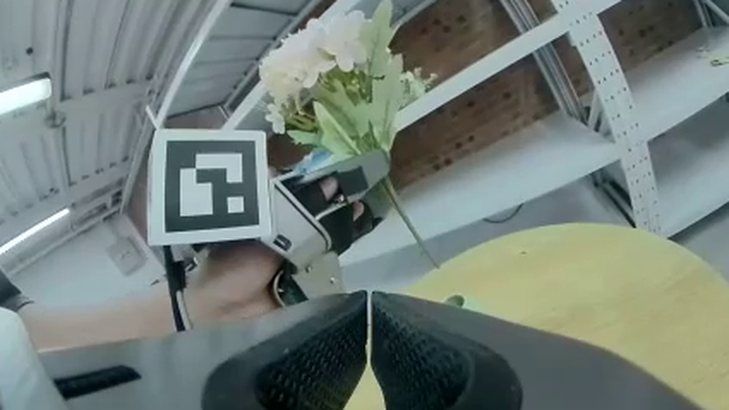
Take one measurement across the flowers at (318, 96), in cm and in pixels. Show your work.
Actual span ≈ 13.9 cm
Edge pixels: (266, 112), (408, 70)
Span in the image = √((408 − 266)² + (112 − 70)²) = 148 px
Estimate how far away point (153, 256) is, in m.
4.124
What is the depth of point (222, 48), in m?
1.212
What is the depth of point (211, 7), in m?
1.632
